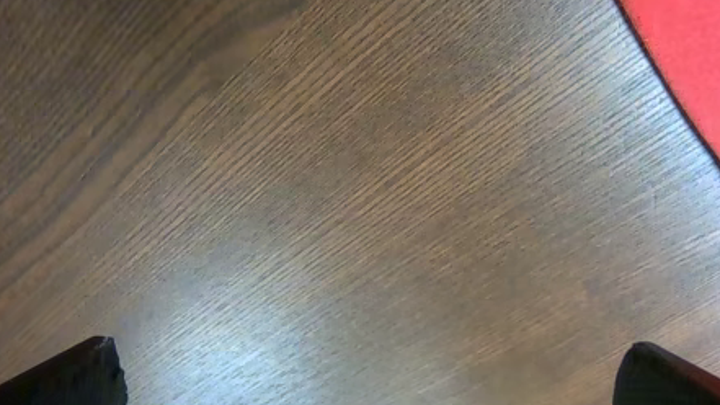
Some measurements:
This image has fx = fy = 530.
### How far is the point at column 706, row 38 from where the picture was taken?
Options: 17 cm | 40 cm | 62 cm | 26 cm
17 cm

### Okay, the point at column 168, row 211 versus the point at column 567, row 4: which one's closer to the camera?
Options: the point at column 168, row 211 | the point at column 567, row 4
the point at column 567, row 4

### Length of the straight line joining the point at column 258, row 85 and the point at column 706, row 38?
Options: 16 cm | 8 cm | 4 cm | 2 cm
16 cm

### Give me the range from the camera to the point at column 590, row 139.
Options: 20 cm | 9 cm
20 cm

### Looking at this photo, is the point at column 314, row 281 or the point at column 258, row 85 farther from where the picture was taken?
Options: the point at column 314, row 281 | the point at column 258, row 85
the point at column 314, row 281

